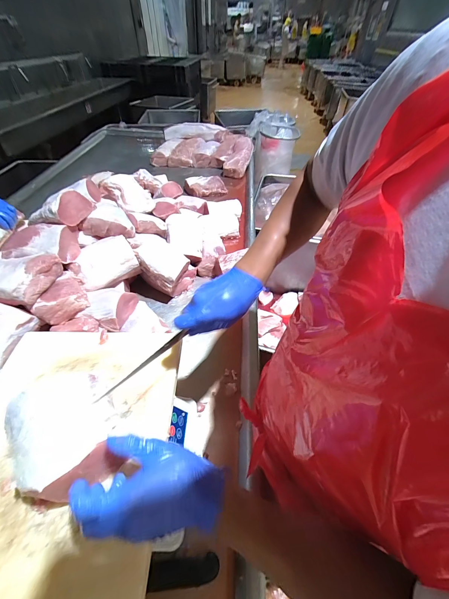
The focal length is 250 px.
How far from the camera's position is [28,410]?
325 mm

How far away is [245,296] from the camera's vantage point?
1.202ft

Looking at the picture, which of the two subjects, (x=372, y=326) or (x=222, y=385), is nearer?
(x=372, y=326)

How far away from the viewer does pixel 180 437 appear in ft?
1.49

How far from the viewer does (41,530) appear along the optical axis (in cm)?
29.9

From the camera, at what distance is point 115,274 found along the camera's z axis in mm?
684

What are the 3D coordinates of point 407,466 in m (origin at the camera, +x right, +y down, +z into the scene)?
(0.102, 0.092, 0.138)

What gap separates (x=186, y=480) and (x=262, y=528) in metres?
0.09

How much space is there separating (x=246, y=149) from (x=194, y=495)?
1618 millimetres

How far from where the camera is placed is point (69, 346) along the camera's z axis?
460 millimetres

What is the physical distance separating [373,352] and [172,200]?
101.2 centimetres

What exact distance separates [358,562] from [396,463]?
0.18 m

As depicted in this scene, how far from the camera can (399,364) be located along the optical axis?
0.15 metres

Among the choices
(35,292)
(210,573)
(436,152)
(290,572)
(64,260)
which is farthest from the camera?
(64,260)

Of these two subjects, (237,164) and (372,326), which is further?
(237,164)

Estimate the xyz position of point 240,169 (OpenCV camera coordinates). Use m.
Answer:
(0.085, -0.711, 1.357)

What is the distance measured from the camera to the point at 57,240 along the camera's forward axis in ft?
2.02

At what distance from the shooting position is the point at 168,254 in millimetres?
765

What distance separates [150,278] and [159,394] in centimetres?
41.9

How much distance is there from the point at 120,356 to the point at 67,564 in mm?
264

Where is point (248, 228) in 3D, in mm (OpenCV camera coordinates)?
(97, -293, 1025)

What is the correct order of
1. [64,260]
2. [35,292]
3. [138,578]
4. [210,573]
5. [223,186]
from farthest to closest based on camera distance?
[223,186] > [64,260] > [35,292] > [210,573] > [138,578]

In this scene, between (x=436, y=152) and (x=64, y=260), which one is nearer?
(x=436, y=152)
